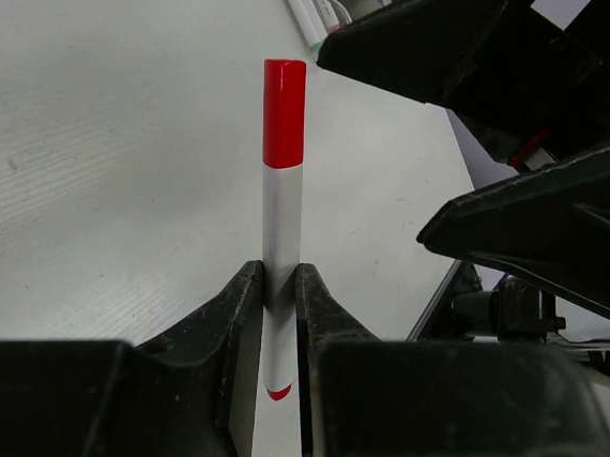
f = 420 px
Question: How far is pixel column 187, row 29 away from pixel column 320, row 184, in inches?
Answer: 7.6

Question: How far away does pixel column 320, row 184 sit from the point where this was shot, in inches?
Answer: 17.4

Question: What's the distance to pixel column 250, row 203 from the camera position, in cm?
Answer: 37.1

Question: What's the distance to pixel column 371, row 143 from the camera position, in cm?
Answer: 52.4

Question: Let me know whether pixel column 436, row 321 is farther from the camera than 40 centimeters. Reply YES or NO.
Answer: YES.

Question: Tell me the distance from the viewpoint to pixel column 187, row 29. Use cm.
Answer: 34.8

